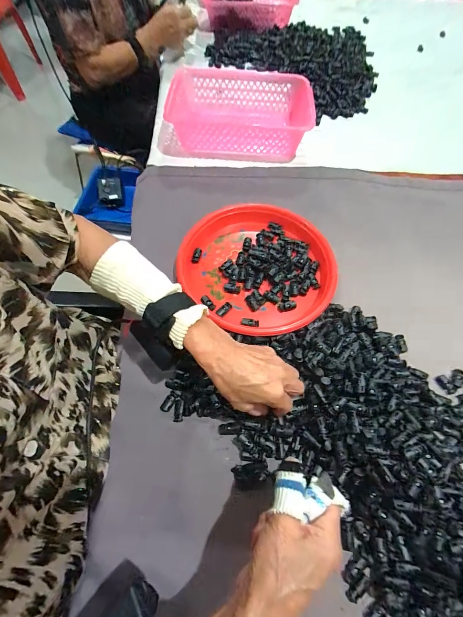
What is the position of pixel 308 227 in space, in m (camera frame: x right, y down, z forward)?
(0.138, -0.146, 0.508)

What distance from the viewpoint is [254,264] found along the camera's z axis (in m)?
0.474

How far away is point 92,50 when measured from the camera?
2.369 feet

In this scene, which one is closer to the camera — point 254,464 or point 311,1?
point 254,464

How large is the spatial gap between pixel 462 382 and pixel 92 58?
107.6 cm

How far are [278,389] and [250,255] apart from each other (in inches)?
10.23

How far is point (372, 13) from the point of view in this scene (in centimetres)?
97.9

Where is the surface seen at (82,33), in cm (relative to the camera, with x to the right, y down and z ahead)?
(-37.4, -69.1, 70.8)

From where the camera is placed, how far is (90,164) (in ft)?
3.344

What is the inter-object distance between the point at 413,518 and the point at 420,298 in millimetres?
461

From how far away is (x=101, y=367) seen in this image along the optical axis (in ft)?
1.244

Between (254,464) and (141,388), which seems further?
(141,388)

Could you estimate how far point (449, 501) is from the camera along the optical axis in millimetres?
310

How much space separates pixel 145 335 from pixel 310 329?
0.227m

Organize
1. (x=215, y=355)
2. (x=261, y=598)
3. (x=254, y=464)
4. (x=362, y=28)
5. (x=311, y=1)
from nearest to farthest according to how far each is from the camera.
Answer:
(x=261, y=598) < (x=215, y=355) < (x=254, y=464) < (x=362, y=28) < (x=311, y=1)

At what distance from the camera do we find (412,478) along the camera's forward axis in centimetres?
31.3

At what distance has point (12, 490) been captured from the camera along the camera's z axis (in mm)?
223

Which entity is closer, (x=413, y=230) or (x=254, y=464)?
(x=254, y=464)

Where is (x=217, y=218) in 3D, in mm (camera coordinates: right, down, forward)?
(-25, -163, 510)

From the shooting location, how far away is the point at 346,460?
1.091 feet

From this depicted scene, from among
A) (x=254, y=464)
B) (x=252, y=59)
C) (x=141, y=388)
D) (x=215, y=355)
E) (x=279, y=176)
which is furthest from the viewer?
(x=252, y=59)

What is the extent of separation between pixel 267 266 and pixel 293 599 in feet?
1.268

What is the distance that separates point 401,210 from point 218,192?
392mm
